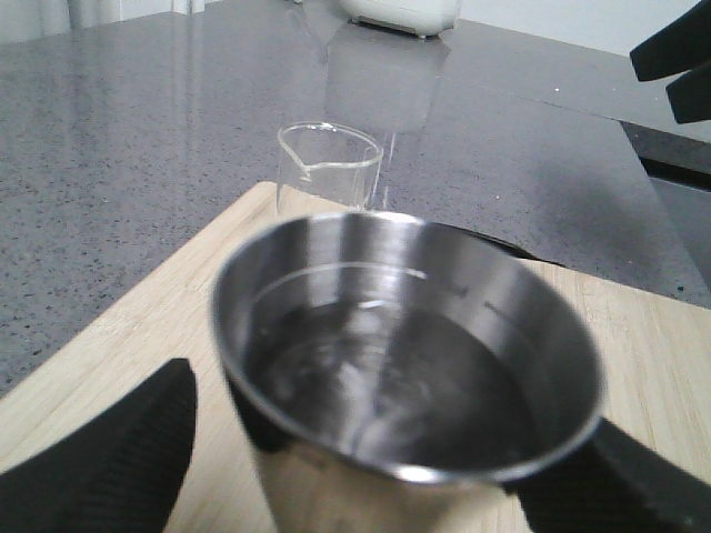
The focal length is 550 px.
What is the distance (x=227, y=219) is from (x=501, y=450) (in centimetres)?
22.4

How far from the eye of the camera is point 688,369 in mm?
258

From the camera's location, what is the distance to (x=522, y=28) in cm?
122.3

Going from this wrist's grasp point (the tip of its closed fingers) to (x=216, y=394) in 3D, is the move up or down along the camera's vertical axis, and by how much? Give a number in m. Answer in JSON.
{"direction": "down", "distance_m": 0.021}

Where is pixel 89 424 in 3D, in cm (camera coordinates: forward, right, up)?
(8.3, -4.0, -2.7)

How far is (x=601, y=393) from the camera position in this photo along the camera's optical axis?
0.090 meters

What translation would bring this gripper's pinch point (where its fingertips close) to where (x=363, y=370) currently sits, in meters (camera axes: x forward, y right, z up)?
(0.008, 0.002, 0.004)

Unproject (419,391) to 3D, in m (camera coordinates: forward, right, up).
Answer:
(0.120, 0.014, -0.032)

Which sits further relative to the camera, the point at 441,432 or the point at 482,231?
the point at 482,231

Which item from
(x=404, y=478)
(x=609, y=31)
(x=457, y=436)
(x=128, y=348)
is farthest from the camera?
(x=609, y=31)

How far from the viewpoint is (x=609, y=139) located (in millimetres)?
631

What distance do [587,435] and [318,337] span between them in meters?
0.061

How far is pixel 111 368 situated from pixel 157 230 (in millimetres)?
125

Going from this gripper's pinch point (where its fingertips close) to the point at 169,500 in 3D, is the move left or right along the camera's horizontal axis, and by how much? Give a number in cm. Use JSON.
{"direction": "left", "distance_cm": 3.3}

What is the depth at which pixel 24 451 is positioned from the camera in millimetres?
166

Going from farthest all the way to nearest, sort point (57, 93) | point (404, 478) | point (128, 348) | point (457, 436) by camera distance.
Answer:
point (57, 93), point (128, 348), point (457, 436), point (404, 478)

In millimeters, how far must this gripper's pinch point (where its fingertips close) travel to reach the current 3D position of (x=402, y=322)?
23

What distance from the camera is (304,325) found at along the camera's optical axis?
125 millimetres

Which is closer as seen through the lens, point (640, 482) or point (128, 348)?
point (640, 482)

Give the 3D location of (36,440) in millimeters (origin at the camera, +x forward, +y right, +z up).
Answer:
(170, -98, -60)

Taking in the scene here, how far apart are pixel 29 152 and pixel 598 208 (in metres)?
0.424

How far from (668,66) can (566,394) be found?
0.323 meters

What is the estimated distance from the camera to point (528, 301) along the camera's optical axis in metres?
0.113

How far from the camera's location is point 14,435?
170 mm

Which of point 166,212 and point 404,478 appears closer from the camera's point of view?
point 404,478

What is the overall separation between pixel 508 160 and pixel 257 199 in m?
0.281

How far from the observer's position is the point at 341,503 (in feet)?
0.237
